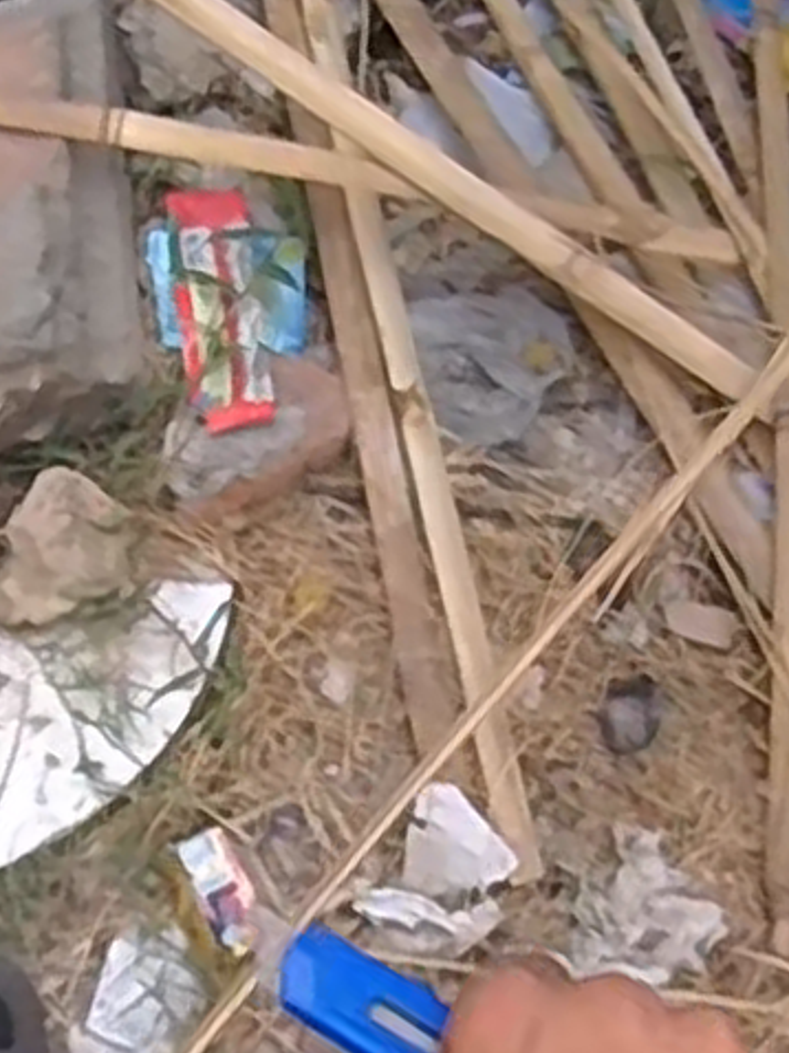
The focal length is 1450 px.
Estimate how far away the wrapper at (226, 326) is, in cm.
98.1
